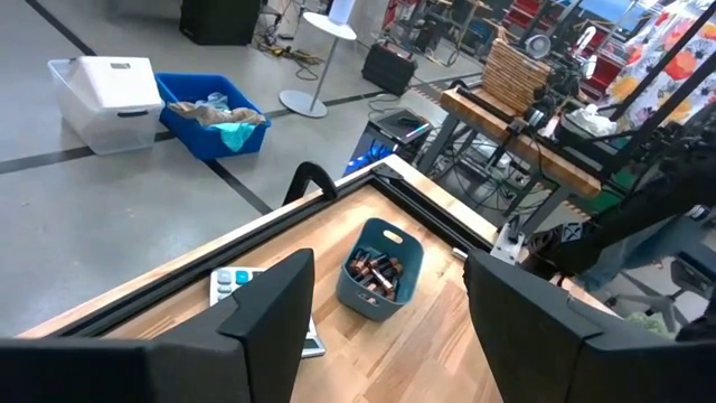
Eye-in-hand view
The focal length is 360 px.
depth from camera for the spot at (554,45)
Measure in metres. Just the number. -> 2.153
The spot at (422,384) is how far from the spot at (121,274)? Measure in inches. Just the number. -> 51.5
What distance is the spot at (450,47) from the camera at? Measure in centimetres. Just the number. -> 501.8
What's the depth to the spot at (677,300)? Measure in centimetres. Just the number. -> 237.6
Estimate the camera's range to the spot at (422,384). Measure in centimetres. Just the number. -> 46.8
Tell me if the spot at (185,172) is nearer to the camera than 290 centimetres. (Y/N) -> Y.
